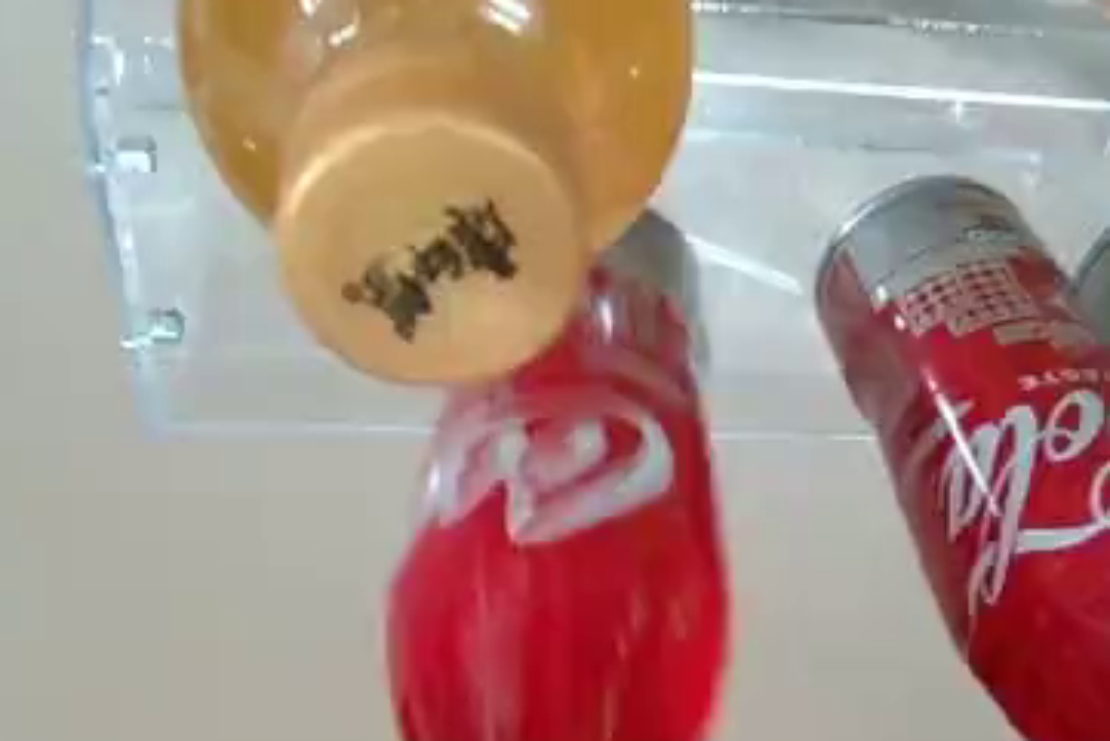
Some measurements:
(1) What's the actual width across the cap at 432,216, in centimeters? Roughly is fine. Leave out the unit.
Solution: 3
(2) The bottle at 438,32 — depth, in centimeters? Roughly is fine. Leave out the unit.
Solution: 11
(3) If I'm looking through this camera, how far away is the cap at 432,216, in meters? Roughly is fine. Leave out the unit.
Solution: 0.11
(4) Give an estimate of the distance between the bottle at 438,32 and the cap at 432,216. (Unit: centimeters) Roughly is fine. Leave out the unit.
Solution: 2
